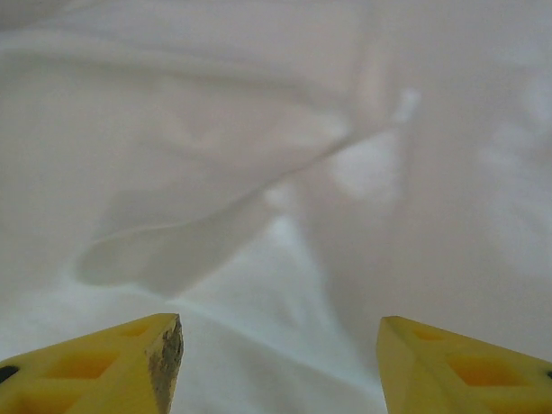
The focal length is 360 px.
[request] Where along the depth axis is point x=17, y=27, counting from the camera? I need it in m. Answer in a sentence.
[reply] The camera sees point x=17, y=27 at a depth of 0.160 metres.
[request] Now find how far the shirt at pixel x=259, y=205 is from point x=305, y=286. I need it in m. Answer in a sentence.
[reply] From point x=305, y=286 to the shirt at pixel x=259, y=205 it is 0.038 metres.
[request] At what distance from the camera does point x=482, y=299 appear? I need it in m. Answer in a sentence.
[reply] Point x=482, y=299 has a depth from the camera of 0.143 metres.
[request] What's the z-distance of the shirt at pixel x=259, y=205 from the camera? I need it in m. Answer in a sentence.
[reply] Relative to the camera, the shirt at pixel x=259, y=205 sits at a depth of 0.149 metres.
[request] Please give distance of point x=17, y=27 from point x=188, y=204. I need it in m. Answer in a sentence.
[reply] Going straight from point x=17, y=27 to point x=188, y=204 covers 0.116 metres.
